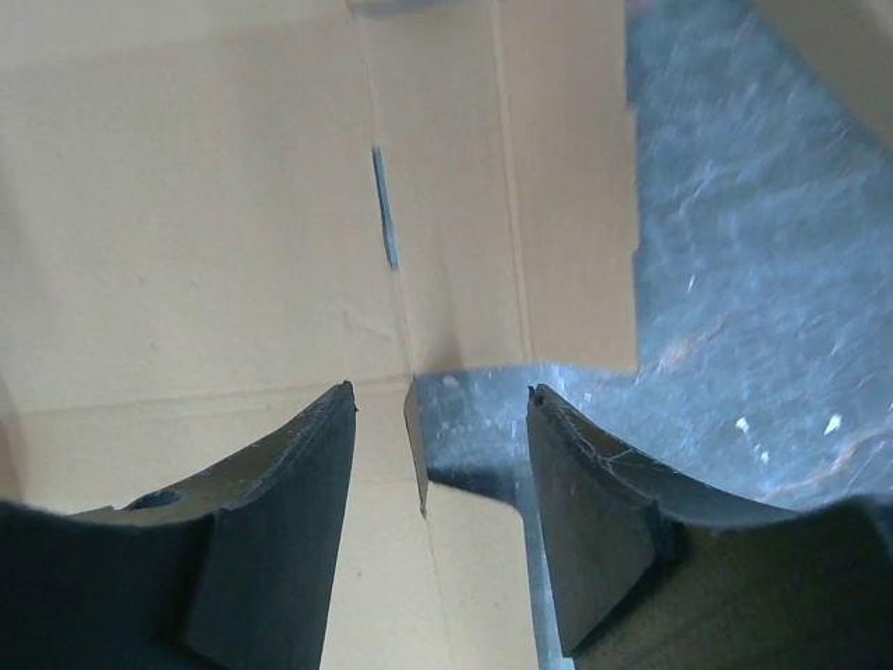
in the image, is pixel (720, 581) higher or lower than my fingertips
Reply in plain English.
Pixel (720, 581) is lower in the image.
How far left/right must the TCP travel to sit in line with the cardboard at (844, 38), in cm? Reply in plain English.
The sideways correction needed to align the end effector with the cardboard at (844, 38) is 17.0 cm to the right.
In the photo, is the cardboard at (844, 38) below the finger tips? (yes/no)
No.
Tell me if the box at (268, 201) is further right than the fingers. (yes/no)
no
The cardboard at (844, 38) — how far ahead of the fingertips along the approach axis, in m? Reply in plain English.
Looking down the gripper's axis, the fingertips are behind the cardboard at (844, 38) by 0.159 m.
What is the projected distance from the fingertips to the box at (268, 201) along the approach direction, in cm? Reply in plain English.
Projected onto the approach axis, the distance from the fingertips to the box at (268, 201) comes to 14.8 cm.
